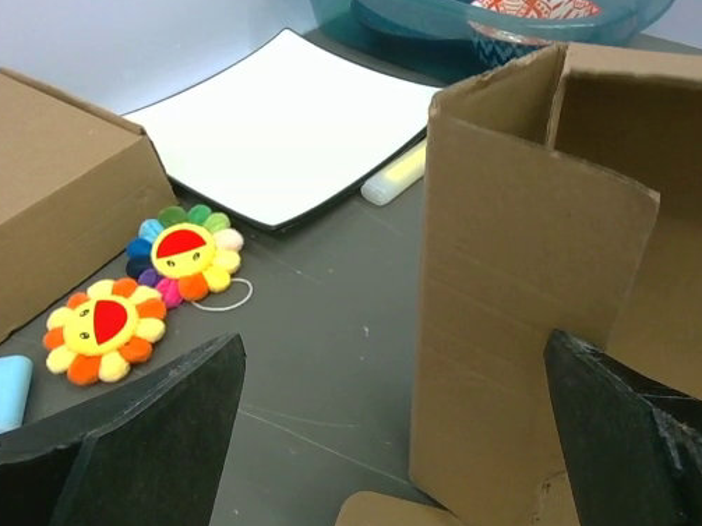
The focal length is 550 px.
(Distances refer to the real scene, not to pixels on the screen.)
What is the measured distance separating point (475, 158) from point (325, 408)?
0.188 meters

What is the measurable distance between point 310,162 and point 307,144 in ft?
0.081

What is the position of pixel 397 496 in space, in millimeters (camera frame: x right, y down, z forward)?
(21, 108, 249)

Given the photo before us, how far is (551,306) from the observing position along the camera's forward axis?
0.137 metres

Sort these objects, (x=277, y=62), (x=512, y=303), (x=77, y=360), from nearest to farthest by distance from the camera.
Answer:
(x=512, y=303)
(x=77, y=360)
(x=277, y=62)

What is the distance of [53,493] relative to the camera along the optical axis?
7.1 centimetres

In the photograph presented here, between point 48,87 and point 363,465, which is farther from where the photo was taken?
point 48,87

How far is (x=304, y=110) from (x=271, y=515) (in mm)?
323

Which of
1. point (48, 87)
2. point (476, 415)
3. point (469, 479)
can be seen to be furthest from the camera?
point (48, 87)

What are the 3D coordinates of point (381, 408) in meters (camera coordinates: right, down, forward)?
(0.016, 0.075, 0.281)

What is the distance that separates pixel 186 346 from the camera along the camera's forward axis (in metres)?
0.320

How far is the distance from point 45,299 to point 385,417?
22.4cm

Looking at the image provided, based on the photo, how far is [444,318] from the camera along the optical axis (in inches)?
6.56

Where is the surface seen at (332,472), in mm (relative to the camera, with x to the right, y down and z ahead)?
(-8, 100, 259)

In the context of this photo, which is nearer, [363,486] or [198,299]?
[363,486]

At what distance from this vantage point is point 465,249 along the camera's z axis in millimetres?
147

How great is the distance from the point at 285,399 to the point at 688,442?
237mm

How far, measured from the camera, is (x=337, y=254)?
36.2 cm

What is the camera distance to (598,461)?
107 mm

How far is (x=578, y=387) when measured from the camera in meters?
0.118

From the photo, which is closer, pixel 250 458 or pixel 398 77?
pixel 250 458

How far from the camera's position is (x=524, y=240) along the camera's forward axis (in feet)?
0.436
